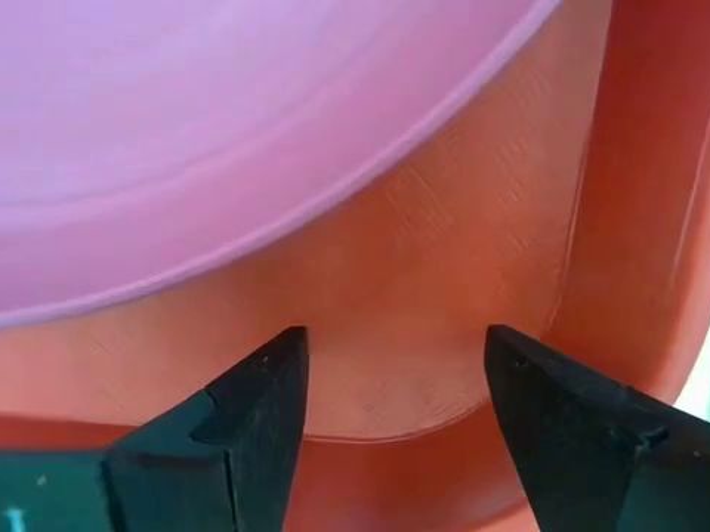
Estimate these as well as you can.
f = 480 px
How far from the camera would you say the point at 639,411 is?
6.6 cm
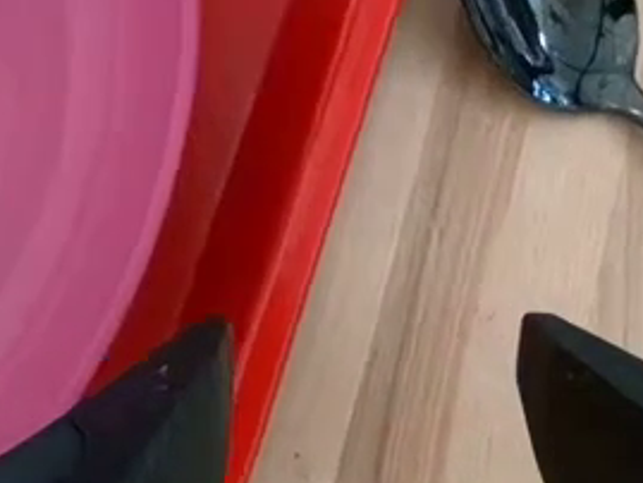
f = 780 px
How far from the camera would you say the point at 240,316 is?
14.8 cm
